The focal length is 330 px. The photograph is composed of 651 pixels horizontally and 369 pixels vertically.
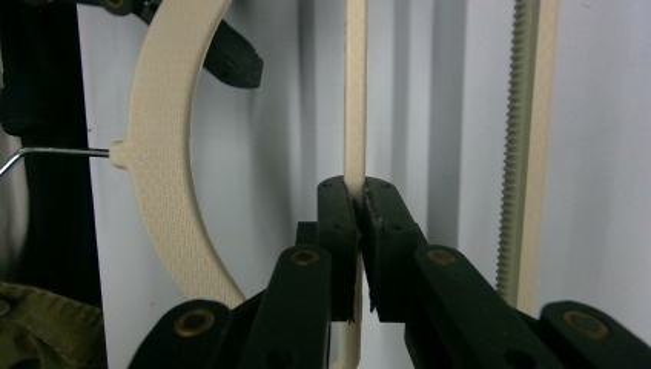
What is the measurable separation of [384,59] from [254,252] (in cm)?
10.4

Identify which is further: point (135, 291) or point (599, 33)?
point (135, 291)

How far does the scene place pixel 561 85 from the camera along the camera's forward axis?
0.433 feet

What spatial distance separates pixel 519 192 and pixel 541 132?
0.016m

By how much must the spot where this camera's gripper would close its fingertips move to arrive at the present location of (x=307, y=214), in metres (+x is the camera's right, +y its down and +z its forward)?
(-0.017, 0.007, 0.038)

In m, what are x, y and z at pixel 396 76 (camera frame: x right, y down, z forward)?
(0.030, -0.046, 0.141)

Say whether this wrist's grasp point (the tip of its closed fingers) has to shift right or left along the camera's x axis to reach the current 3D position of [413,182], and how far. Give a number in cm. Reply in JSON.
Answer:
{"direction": "right", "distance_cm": 2.9}

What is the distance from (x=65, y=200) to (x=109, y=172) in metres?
0.084

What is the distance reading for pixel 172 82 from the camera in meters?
0.082

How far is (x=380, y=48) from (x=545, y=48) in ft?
0.227

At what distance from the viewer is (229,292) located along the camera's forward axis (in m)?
0.090

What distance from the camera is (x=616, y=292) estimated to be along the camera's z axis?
0.134m

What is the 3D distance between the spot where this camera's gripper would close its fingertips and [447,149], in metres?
0.055

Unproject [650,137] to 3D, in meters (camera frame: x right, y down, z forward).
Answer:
(0.126, -0.018, 0.129)

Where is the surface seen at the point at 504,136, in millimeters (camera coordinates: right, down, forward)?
(74, -20, 136)

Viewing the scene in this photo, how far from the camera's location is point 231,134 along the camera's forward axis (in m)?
0.153

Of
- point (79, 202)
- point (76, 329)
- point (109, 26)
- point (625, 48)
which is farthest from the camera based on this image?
point (79, 202)

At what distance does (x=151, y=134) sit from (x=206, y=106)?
0.075 m

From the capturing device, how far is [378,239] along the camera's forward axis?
0.240ft

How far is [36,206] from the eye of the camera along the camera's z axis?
21.0cm

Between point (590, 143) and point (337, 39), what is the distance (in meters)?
0.111

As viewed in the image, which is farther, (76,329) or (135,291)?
(76,329)

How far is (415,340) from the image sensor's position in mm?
69

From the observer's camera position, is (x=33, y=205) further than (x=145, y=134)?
Yes

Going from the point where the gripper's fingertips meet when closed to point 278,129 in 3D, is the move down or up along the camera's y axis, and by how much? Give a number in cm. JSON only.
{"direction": "up", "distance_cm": 3.1}

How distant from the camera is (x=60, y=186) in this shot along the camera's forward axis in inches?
8.39

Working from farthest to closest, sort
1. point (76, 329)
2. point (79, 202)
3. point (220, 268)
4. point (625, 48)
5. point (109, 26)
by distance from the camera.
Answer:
point (79, 202) > point (76, 329) > point (109, 26) > point (625, 48) > point (220, 268)
